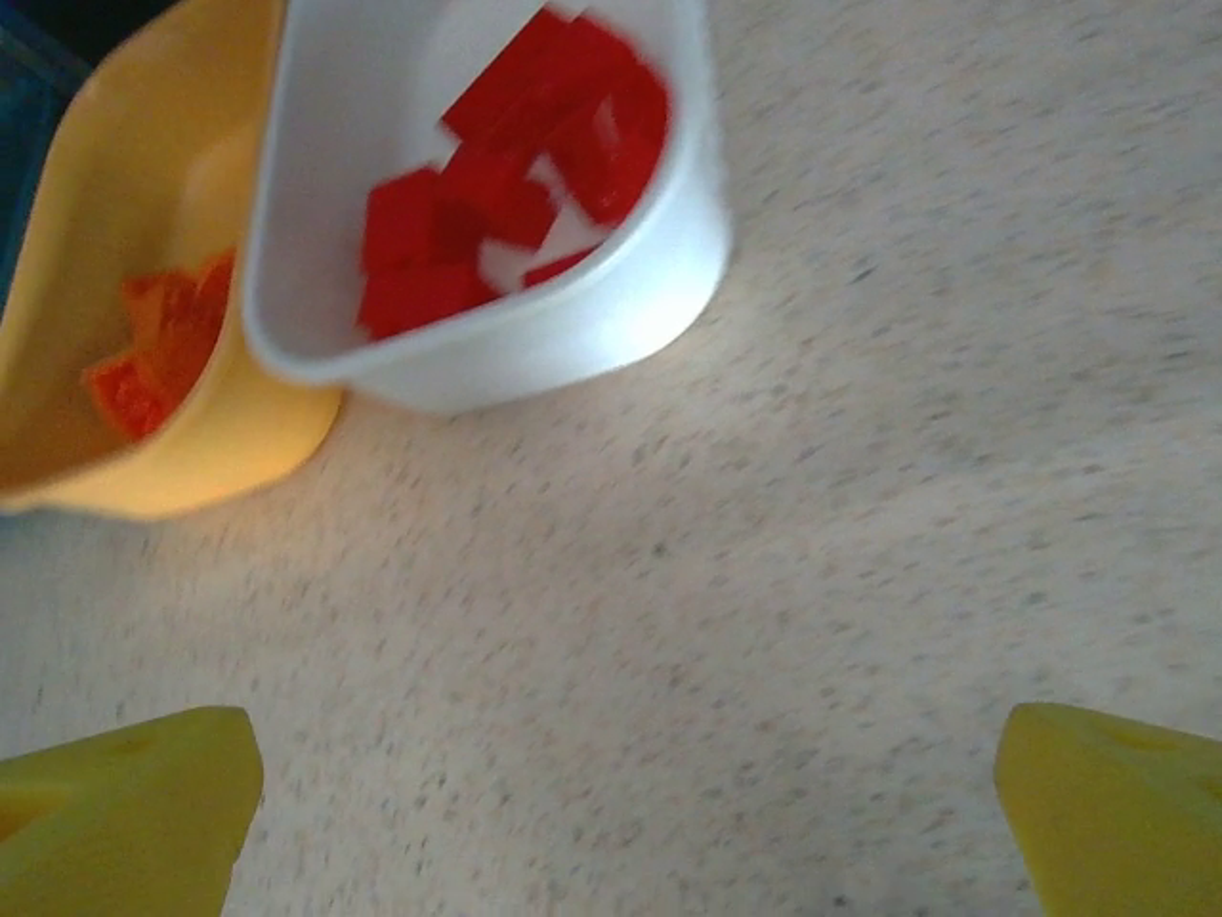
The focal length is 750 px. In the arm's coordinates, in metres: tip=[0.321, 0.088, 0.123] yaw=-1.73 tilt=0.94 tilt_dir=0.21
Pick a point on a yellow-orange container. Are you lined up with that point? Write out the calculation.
Yellow-orange container: at (149, 170)
Going straight down, the gripper lands at: (823, 758)
Error right in the picture ≈ -0.318 m
Error up in the picture ≈ 0.300 m
Picture right, in the arm's axes = (cos(yaw), sin(yaw)) = (cos(-1.73), sin(-1.73)) = (-0.159, -0.987)
Picture up, in the arm's axes = (-sin(yaw), cos(yaw)) = (0.987, -0.159)
Move = error right × picture right + error up × picture up = -0.318 × (-0.159, -0.987) + 0.300 × (0.987, -0.159) = (0.347, 0.266) m
New position = tip + move = (0.321, 0.088) + (0.347, 0.266) = (0.668, 0.354) m
Distance to move = √(0.347² + 0.266²) = 0.437 m
Lined up (within 0.02 m)? 0.437 ≥ 0.02, so no
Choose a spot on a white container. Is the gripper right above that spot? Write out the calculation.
White container: at (371, 75)
Going straight down, the gripper lands at: (823, 758)
Error right in the picture ≈ -0.155 m
Error up in the picture ≈ 0.281 m
Picture right, in the arm's axes = (cos(yaw), sin(yaw)) = (cos(-1.73), sin(-1.73)) = (-0.159, -0.987)
Picture up, in the arm's axes = (-sin(yaw), cos(yaw)) = (0.987, -0.159)
Move = error right × picture right + error up × picture up = -0.155 × (-0.159, -0.987) + 0.281 × (0.987, -0.159) = (0.302, 0.108) m
New position = tip + move = (0.321, 0.088) + (0.302, 0.108) = (0.623, 0.196) m
Distance to move = √(0.302² + 0.108²) = 0.321 m
Lined up (within 0.02 m)? 0.321 ≥ 0.02, so no
